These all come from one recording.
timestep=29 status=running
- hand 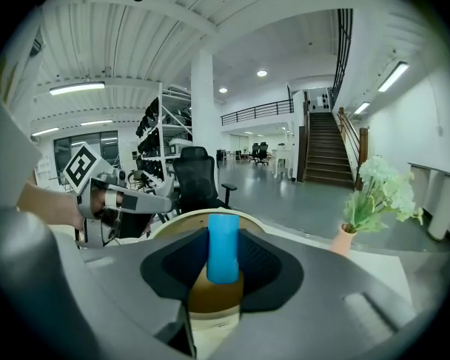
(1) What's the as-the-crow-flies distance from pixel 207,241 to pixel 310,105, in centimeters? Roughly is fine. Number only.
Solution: 684
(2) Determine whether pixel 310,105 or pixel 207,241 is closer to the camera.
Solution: pixel 207,241
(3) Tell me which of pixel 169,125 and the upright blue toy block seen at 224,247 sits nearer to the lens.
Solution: upright blue toy block seen at 224,247
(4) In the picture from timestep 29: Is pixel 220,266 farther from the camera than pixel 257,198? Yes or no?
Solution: no
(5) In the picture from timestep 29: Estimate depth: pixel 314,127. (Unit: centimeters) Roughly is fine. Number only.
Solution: 309
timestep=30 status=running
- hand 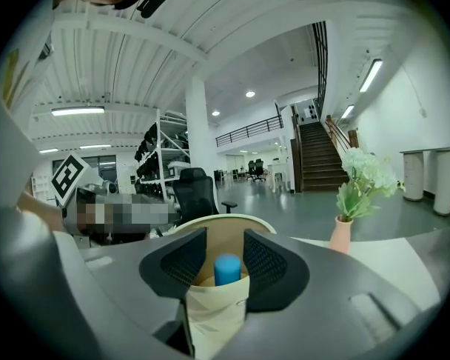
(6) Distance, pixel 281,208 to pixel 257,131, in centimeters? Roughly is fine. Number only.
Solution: 488
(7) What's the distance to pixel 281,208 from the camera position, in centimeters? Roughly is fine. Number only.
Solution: 191
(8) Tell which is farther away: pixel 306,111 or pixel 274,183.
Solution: pixel 306,111
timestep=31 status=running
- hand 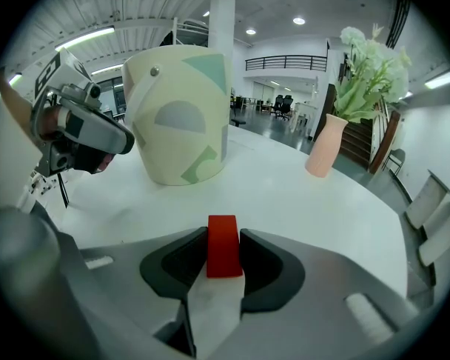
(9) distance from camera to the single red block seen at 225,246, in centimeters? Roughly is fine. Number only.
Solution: 10
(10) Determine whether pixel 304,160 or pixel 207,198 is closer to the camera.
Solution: pixel 207,198
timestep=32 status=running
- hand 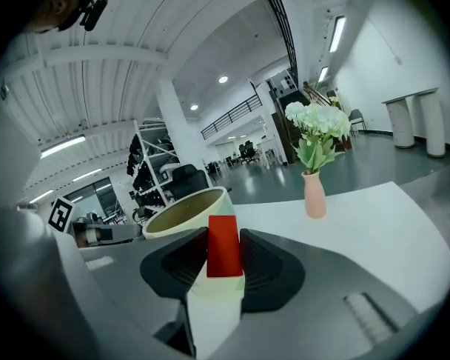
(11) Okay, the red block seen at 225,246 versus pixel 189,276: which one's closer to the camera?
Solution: pixel 189,276
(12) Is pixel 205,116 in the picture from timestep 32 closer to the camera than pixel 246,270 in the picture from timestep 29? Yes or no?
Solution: no
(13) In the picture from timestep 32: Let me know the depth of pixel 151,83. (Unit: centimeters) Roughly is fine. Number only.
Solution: 137
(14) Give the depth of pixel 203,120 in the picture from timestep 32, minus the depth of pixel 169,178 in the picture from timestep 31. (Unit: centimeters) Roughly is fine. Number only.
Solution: 594
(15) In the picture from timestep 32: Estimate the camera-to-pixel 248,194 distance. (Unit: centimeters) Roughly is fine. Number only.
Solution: 213
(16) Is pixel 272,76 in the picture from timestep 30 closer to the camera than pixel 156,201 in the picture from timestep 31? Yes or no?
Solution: no
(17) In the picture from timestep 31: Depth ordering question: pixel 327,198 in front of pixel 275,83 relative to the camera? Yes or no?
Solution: yes
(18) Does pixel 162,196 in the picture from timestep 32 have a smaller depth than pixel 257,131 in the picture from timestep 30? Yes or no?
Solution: yes
